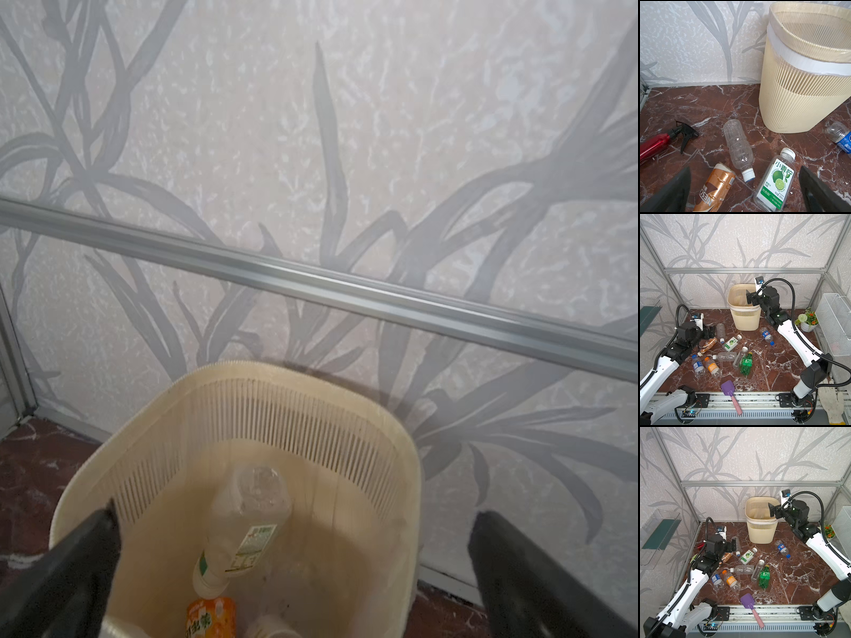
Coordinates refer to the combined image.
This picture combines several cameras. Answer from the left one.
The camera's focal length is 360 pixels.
Order pixel 77,270 and pixel 631,396 by distance to the camera: which is closest? pixel 631,396
How distant is pixel 631,396 from pixel 77,270 in centimeters? 72 cm
What's the camera's distance to pixel 421,138 in centimeters? 34 cm
